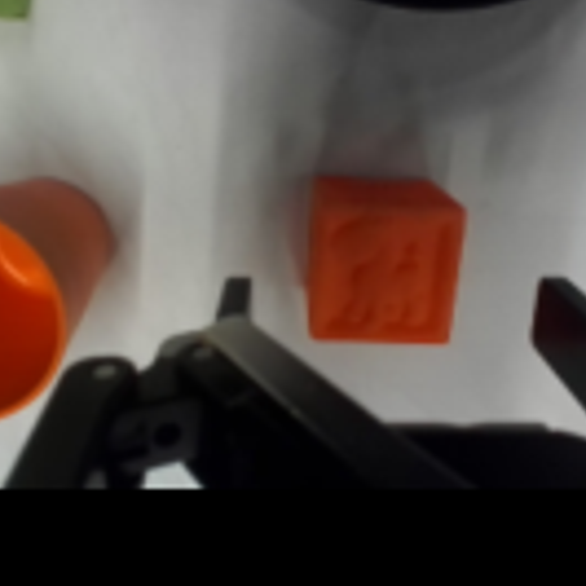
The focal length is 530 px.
<question>How far from the camera would you say point (138, 306) is? Give it in cm.</question>
<answer>25.3 cm</answer>
<question>Quick one: depth of the red cube at (385, 257)? Give it in cm.</question>
<answer>18.9 cm</answer>
<question>Work out which of point (209, 345) and point (433, 226) is closer to the camera.</question>
<answer>point (209, 345)</answer>
<question>What's the depth of point (319, 77) in this frame? Give it in cm.</question>
<answer>21.5 cm</answer>
<question>So how far away from us is point (50, 226) in this picture? Give it in cm.</question>
<answer>18.3 cm</answer>
<question>Please estimate how far point (433, 226) lies from the red cube at (385, 257). Give it in cm.</question>
<answer>2.0 cm</answer>
<question>distance from point (138, 306) to point (319, 77)? Give it in cm.</question>
<answer>13.4 cm</answer>
<question>If you measured straight from point (50, 226) to point (15, 341) with a ruler, what would you get? Give it in cm.</question>
<answer>6.4 cm</answer>
